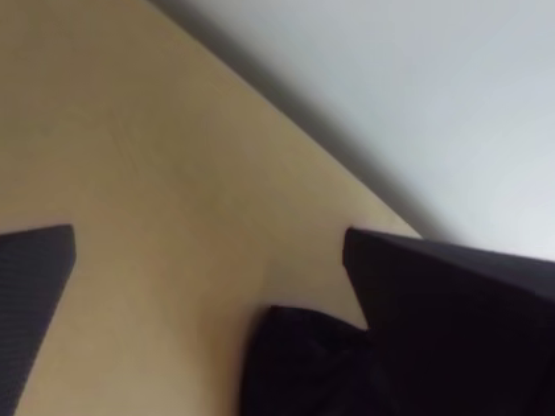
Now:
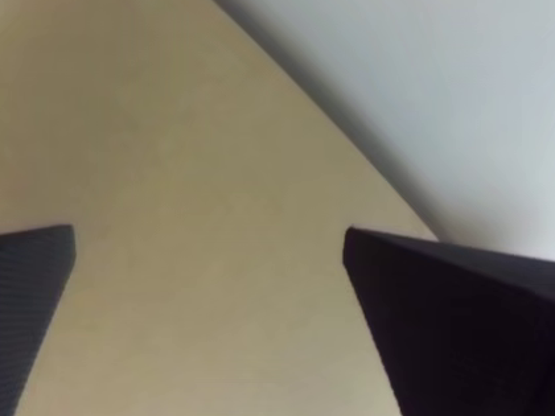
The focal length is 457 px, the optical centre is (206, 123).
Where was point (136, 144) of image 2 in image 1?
[51, 148]
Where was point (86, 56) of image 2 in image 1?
out of view
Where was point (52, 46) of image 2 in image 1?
out of view
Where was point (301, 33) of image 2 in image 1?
[245, 19]
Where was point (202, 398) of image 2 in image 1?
[137, 411]
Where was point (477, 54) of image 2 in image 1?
[435, 25]
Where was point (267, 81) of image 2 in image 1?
[201, 72]
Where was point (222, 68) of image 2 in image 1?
[148, 61]
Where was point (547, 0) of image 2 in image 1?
out of view
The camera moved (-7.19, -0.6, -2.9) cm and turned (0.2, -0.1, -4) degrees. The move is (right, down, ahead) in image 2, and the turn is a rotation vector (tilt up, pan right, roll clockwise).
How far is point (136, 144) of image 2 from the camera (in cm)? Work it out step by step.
In image 1: (51, 148)
Lens distortion: too large to triangulate
Depth ≈ 40.6 cm
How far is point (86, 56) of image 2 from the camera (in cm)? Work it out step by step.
In image 1: out of view, so can't triangulate
Depth ≈ 40.6 cm
